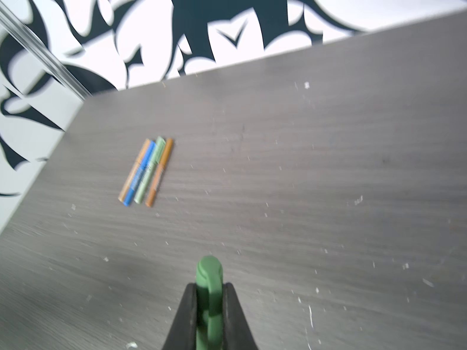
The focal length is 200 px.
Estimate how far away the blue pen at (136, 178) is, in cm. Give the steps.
Actual span: about 13.6 cm
Endpoints: (125, 205), (152, 141)
Apparent span = sqrt((152 - 125)^2 + (205 - 141)^2) = 69 px
Depth = focal length * actual span / apparent span = 200 * 13.6 / 69 = 39.4 cm
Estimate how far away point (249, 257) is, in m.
0.258
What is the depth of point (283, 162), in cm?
30.3
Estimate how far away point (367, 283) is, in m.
0.203
